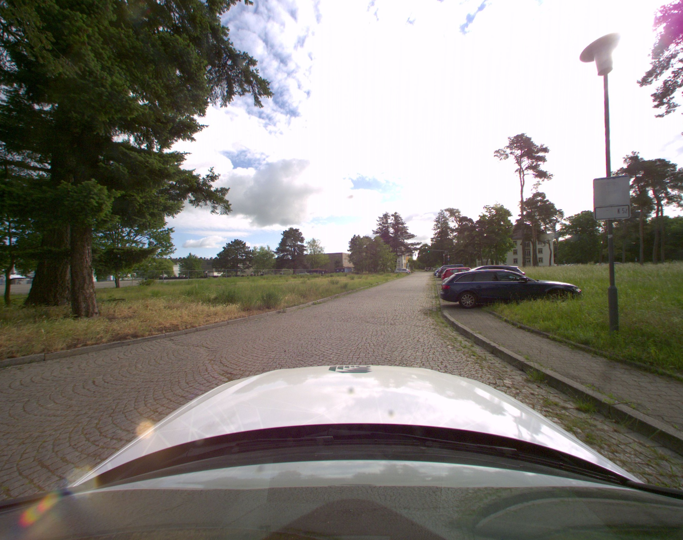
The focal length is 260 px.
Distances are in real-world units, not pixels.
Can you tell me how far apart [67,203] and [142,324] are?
134 inches

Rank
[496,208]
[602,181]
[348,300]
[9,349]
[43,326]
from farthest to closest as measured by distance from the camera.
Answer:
[496,208] > [348,300] > [43,326] > [9,349] > [602,181]

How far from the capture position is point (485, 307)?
29.5 feet

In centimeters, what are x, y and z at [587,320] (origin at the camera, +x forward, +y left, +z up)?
(517, -487, -103)

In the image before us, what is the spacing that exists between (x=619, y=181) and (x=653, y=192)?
67376mm

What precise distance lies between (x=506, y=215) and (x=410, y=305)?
237 ft

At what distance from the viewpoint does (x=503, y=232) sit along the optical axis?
6694 cm

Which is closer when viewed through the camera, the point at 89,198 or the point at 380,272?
the point at 89,198

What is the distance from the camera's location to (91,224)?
706 cm

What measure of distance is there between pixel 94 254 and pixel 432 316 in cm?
1045

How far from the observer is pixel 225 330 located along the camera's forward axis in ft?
23.1

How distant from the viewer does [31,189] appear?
18.9 ft

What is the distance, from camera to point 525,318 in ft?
21.2

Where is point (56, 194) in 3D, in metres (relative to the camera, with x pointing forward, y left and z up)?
(5.82, 6.59, 1.67)

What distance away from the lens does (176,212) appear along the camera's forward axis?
9.17 meters

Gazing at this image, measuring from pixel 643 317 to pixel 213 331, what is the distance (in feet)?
30.2

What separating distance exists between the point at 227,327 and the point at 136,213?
422 centimetres

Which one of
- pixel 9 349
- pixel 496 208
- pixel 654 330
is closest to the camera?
pixel 654 330

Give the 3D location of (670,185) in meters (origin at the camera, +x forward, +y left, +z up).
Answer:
(42.50, -53.92, 13.61)

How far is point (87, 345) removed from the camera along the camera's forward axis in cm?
572

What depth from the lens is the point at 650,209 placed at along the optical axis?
4405 cm

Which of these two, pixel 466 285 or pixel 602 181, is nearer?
pixel 602 181

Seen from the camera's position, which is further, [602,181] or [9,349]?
[9,349]
